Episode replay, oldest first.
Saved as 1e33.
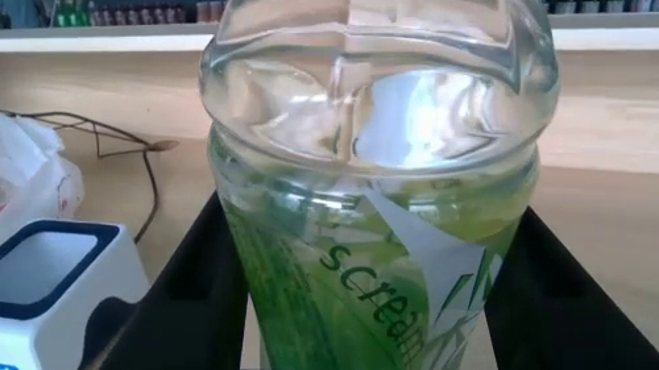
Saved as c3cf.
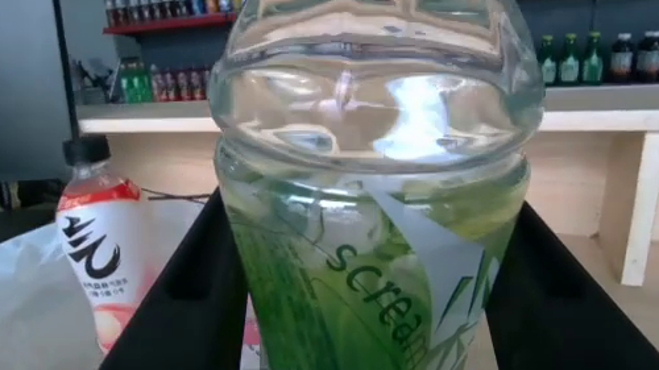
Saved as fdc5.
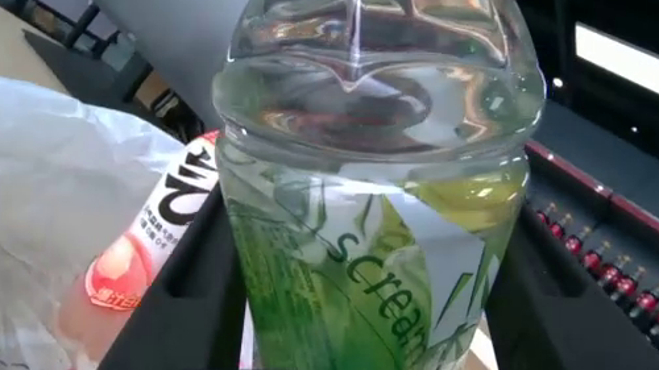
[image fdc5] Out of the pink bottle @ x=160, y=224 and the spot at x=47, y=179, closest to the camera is the pink bottle @ x=160, y=224.
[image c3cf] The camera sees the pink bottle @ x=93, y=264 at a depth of 307 millimetres.
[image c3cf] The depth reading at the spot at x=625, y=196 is 427 millimetres.
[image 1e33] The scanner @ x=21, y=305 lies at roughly 270 millimetres from the camera.
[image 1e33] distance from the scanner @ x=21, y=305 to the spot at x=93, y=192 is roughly 311 millimetres
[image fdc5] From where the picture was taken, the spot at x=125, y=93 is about 706 millimetres away.
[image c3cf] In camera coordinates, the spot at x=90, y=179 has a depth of 305 millimetres.
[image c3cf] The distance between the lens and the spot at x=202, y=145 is 690 millimetres.
